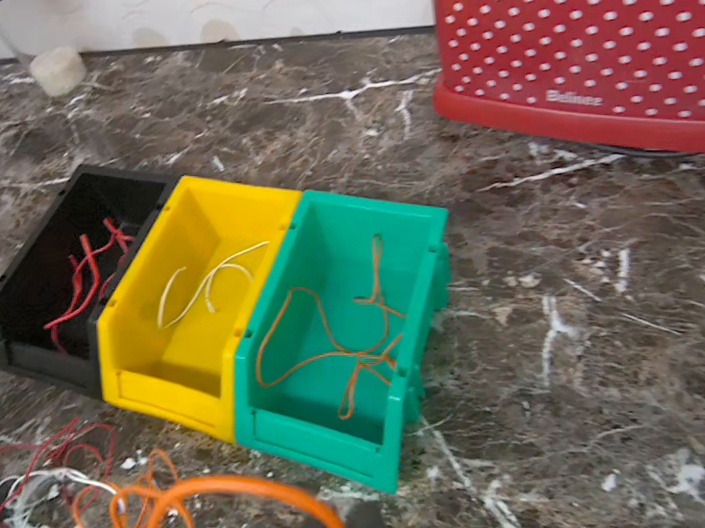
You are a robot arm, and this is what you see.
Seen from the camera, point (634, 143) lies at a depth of 19.5 inches.
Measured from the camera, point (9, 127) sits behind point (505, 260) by 10.2 inches.
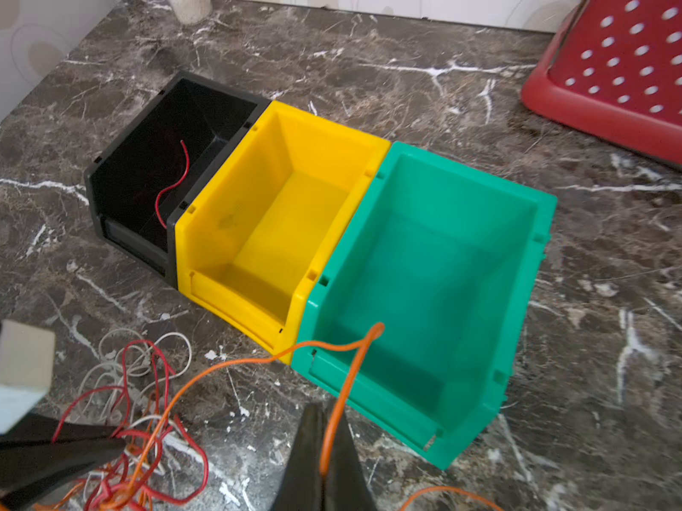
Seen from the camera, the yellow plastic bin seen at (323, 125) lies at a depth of 9.7 inches.
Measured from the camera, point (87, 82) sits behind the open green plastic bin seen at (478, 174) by 8.3 inches.
